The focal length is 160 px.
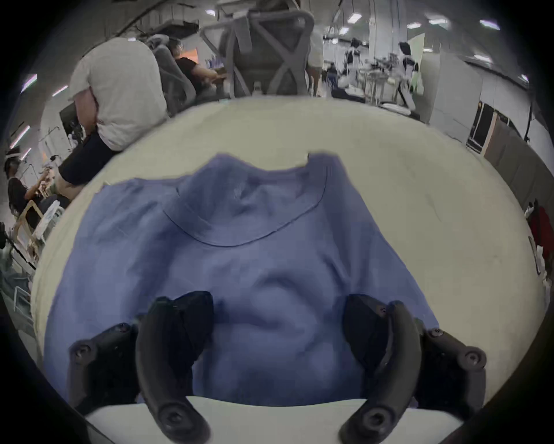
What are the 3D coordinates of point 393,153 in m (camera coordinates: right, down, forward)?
(0.210, -0.125, 0.233)

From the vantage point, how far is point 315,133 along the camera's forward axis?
0.275 m

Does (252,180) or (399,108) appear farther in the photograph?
(399,108)

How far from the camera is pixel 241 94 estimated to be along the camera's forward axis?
27.44 inches

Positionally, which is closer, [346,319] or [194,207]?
[346,319]

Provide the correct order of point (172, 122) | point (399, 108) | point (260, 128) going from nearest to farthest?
1. point (260, 128)
2. point (172, 122)
3. point (399, 108)

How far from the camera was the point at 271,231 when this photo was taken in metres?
0.139

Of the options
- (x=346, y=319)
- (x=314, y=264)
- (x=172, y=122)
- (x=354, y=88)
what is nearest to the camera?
(x=346, y=319)

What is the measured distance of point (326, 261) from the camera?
120mm

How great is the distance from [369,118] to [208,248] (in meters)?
0.535

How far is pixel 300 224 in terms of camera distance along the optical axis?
14.2 centimetres

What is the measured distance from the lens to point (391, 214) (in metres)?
0.143

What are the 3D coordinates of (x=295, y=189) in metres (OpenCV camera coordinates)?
(0.018, -0.034, 0.165)

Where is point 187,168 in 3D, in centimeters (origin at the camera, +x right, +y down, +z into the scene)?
(-13.8, -8.3, 21.9)

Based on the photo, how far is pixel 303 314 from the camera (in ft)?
0.328

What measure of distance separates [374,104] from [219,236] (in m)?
3.627

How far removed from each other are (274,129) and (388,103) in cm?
286.0

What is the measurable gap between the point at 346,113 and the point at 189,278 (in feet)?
1.782

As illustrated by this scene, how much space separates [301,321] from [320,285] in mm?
29

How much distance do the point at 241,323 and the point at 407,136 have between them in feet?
1.718

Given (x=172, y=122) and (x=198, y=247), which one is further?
(x=172, y=122)

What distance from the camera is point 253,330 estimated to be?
9.6cm

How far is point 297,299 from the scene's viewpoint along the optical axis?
4.19 inches
